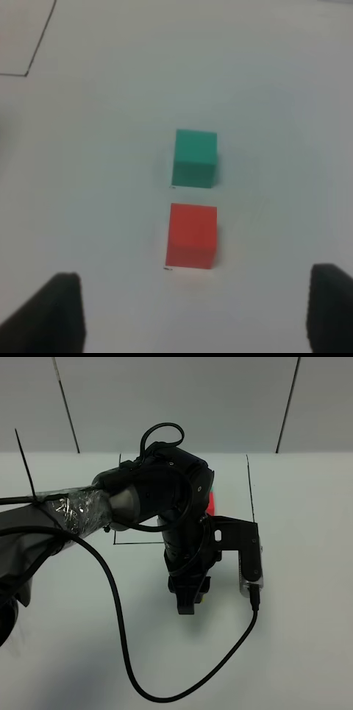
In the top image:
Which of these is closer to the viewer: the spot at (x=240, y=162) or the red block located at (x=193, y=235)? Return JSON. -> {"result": "red block located at (x=193, y=235)"}
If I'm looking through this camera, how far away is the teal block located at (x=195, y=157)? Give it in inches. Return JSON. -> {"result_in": 16.3}
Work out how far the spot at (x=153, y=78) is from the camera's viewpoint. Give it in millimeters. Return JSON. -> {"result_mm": 546}
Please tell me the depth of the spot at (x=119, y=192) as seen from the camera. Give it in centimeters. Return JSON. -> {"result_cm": 43.2}
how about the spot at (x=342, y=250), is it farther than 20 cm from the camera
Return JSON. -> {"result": true}
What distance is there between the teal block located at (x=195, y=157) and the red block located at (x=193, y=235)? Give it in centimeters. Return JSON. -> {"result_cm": 8.4}
